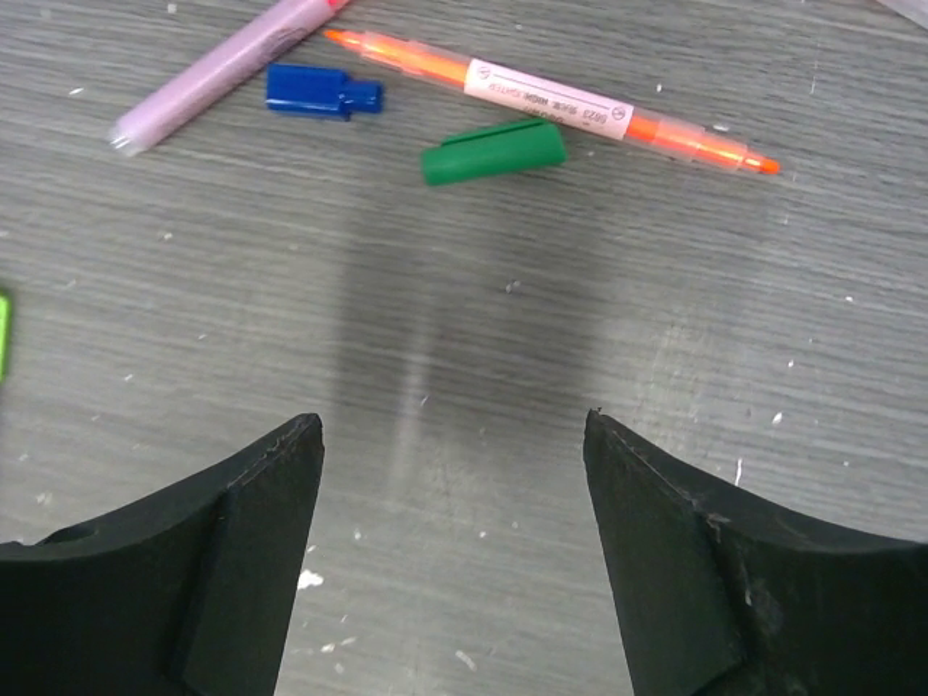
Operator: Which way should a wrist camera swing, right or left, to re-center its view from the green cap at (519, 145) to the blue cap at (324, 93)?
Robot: left
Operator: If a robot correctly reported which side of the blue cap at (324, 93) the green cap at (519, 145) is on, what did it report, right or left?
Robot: right
